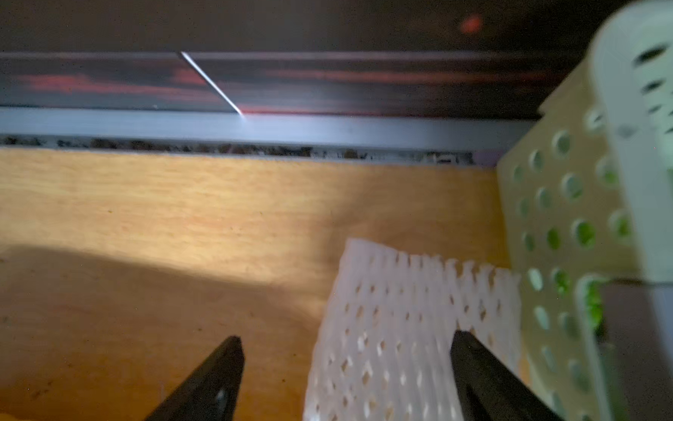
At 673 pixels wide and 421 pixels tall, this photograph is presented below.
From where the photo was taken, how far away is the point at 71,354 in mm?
149

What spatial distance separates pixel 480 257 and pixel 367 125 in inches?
3.86

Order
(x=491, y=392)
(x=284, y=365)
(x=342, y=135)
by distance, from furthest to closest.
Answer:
(x=342, y=135), (x=284, y=365), (x=491, y=392)

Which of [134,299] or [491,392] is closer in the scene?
[491,392]

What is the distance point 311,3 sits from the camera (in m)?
0.09

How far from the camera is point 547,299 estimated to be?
10.4 centimetres

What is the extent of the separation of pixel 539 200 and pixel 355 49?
0.10 meters

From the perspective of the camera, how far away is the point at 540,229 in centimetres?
10.5

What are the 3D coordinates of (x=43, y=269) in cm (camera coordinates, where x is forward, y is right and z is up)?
(16.0, -17.7, -3.3)

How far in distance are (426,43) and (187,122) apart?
0.523 feet

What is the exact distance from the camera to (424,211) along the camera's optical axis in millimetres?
142

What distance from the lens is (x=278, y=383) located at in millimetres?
135

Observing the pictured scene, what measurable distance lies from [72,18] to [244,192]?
0.10 metres

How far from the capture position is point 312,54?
11.8cm

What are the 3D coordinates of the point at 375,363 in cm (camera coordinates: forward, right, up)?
(12.3, 1.9, -6.8)

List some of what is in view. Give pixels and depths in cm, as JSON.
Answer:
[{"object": "green basket", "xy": [557, 214], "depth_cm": 9.5}]

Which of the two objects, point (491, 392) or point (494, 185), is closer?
point (491, 392)

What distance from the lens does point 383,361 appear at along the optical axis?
122 millimetres
